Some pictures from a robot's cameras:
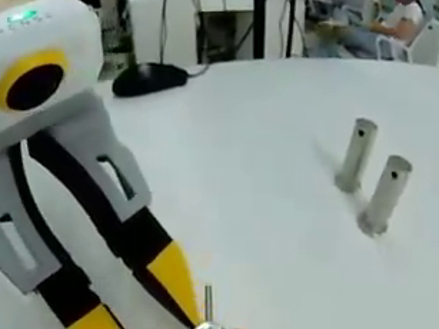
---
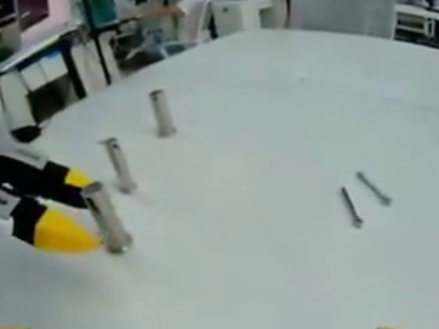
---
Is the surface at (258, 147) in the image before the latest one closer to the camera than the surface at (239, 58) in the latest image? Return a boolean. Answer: true
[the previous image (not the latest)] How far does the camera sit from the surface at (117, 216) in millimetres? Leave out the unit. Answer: 133
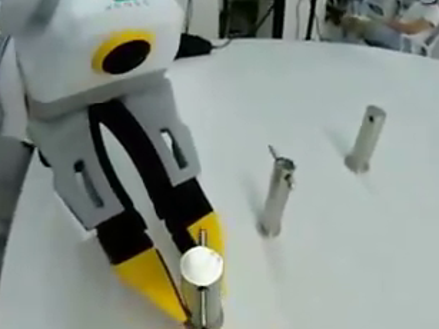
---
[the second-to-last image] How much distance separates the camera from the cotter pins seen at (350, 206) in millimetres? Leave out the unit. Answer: 247
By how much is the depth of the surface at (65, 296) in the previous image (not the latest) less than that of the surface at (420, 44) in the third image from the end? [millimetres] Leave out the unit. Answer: 2352
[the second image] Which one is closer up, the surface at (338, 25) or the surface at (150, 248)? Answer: surface at (150, 248)
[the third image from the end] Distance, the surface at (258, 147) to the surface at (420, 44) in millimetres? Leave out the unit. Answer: 3389
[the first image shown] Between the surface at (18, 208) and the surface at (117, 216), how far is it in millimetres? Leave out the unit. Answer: 47
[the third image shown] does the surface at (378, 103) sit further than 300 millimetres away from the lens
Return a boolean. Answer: true
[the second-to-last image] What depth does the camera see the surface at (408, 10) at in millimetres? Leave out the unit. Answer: 2443
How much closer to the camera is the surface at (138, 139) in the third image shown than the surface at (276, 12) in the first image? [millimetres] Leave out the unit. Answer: 1614
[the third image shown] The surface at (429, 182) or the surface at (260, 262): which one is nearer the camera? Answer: surface at (260, 262)
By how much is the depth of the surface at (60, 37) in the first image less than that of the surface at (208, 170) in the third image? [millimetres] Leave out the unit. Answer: 188
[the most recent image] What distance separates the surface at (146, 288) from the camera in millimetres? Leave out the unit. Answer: 136
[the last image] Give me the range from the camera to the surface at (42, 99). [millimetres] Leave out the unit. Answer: 112
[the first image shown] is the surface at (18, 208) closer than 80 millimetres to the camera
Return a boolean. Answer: false
